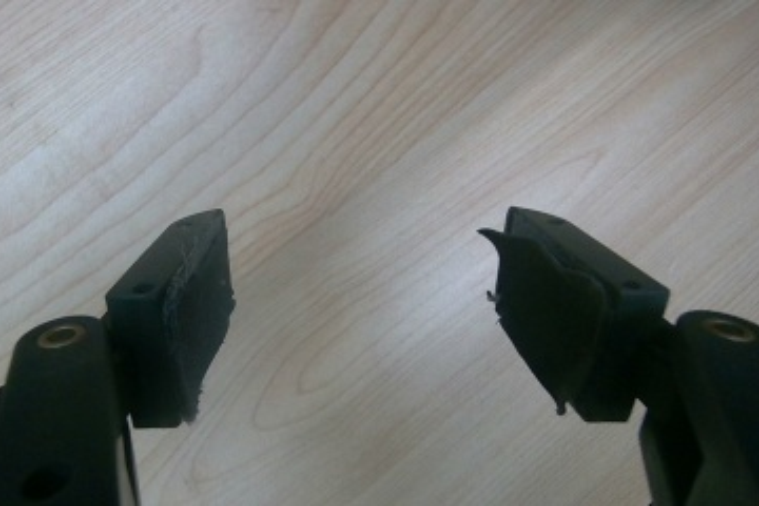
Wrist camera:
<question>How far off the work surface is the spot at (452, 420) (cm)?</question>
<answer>Its height is 0.0 centimetres.</answer>
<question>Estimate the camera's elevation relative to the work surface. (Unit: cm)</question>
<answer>The camera is at 17.5 centimetres.</answer>
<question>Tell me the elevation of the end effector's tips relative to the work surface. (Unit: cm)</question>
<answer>The tips are 6.8 centimetres up.</answer>
